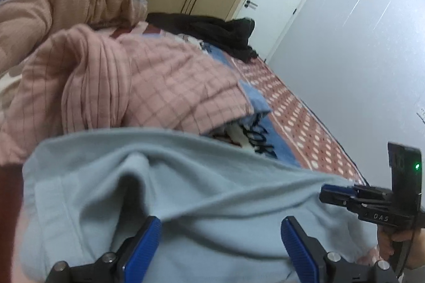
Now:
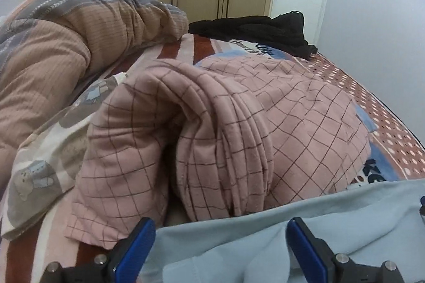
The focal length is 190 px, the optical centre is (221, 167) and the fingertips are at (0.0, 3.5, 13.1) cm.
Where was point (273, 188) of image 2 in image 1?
[125, 120]
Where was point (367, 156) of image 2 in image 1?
[234, 118]
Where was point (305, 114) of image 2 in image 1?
[171, 72]
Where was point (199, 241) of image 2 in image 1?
[66, 154]
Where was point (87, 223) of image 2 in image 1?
[3, 145]
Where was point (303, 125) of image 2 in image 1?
[164, 79]
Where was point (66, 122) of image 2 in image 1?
[13, 72]
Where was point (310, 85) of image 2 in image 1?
[191, 57]
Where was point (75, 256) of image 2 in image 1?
out of view
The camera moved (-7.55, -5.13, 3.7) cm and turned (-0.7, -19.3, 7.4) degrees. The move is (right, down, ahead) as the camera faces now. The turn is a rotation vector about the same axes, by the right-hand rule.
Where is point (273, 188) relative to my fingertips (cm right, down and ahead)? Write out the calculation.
In image 1: (125, 120)
Lens distortion: too large to triangulate
Depth by eye ≈ 13.9 cm
Right of the camera = (x - centre x) · depth / focal length = (273 - 221) · 13.9 / 190 = 3.8 cm
Down from the camera = (y - centre y) · depth / focal length = (188 - 167) · 13.9 / 190 = 1.5 cm
Offset = (right, down, depth) - fingertips = (3.8, 1.5, 13.9) - (0.0, 3.5, 13.1) = (3.8, -2.0, 0.8) cm
Would closing now pinch that exact spot? maybe
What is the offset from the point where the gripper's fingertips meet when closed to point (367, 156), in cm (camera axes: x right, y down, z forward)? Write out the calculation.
In image 1: (234, 118)
Lens distortion: too large to triangulate
Depth by eye ≈ 15.1 cm
Right of the camera ≈ 14.7 cm
Down from the camera ≈ -1.2 cm
Offset = (right, down, depth) - fingertips = (14.7, -1.2, 15.1) - (0.0, 3.5, 13.1) = (14.7, -4.7, 2.0) cm
Would closing now pinch that exact spot? no
